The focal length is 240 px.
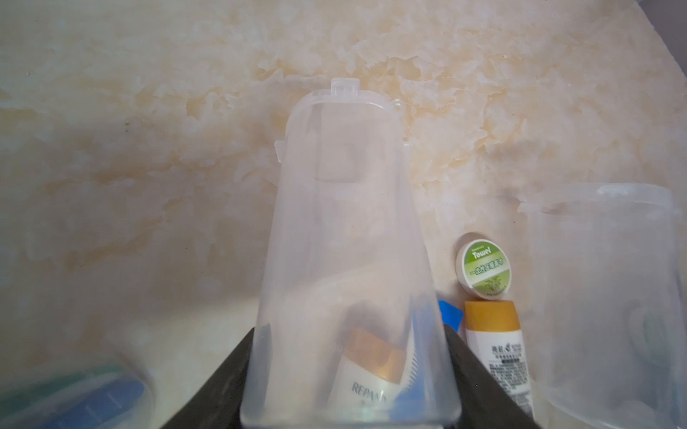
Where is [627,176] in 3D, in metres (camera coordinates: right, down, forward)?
(0.323, -0.031, 0.275)

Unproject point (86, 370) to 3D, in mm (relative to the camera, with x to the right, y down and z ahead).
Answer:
(-152, 91, 141)

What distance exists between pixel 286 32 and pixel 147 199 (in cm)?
18.3

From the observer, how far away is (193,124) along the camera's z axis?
0.622 feet

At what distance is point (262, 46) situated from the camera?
0.726 ft

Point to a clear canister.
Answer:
[342, 208]

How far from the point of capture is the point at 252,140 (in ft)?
0.644

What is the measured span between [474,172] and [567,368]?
0.171 meters

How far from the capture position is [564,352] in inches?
7.94

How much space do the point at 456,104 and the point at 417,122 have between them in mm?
53

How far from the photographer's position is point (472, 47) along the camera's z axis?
0.918 feet

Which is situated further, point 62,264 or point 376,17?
point 376,17

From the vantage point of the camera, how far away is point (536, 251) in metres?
0.223

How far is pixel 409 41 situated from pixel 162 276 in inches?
11.90

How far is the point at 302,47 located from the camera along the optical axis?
0.230 meters

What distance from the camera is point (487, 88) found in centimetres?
26.7

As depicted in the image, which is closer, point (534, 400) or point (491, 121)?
point (534, 400)

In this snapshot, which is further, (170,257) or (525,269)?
(525,269)
